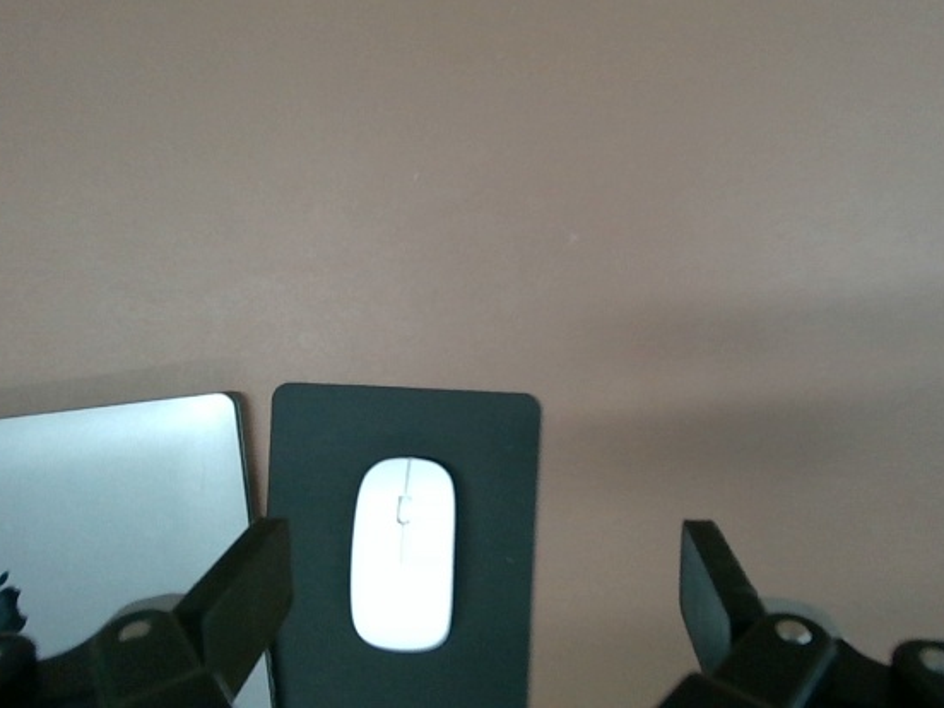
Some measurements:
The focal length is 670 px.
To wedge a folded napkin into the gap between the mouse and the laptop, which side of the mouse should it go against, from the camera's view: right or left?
Left
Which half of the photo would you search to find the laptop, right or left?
Left
